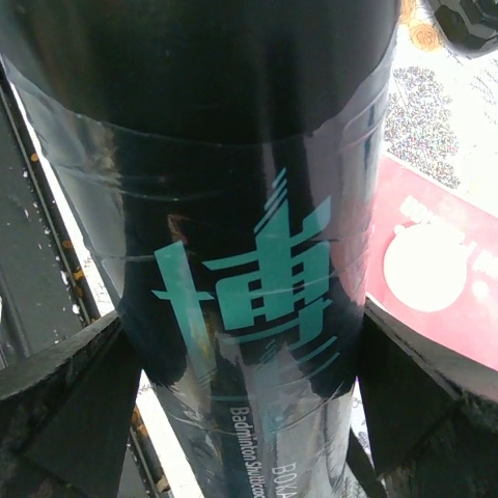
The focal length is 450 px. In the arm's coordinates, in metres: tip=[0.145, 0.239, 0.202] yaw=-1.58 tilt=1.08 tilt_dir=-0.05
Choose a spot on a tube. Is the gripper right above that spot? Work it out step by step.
Tube: pixel (204, 104)
Spot straight below the gripper: (247, 309)
Offset right in the image ≈ -0.012 m
Offset up in the image ≈ 0.023 m
Image right, in the arm's axes = (cos(yaw), sin(yaw)) = (cos(-1.58), sin(-1.58)) = (-0.009, -1.000)
Image up, in the arm's axes = (-sin(yaw), cos(yaw)) = (1.000, -0.009)
Move = offset right × image right + offset up × image up = -0.012 × (-0.009, -1.000) + 0.023 × (1.000, -0.009) = (0.023, 0.012) m
New position = tip + move = (0.145, 0.239) + (0.023, 0.012) = (0.168, 0.251) m
Length of the move = √(0.023² + 0.012²) = 0.026 m
Lined up (within 0.02 m)? 0.026 ≥ 0.02, so no
